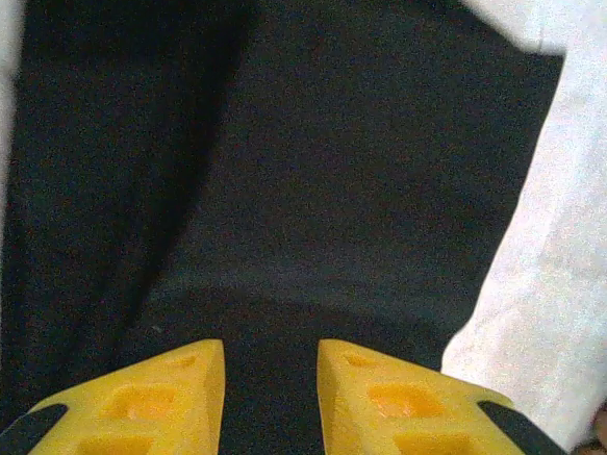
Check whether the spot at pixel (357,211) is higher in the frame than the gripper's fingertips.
yes
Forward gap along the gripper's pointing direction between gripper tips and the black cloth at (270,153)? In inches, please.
2.7
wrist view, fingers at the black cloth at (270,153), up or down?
up
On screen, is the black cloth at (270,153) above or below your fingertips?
above
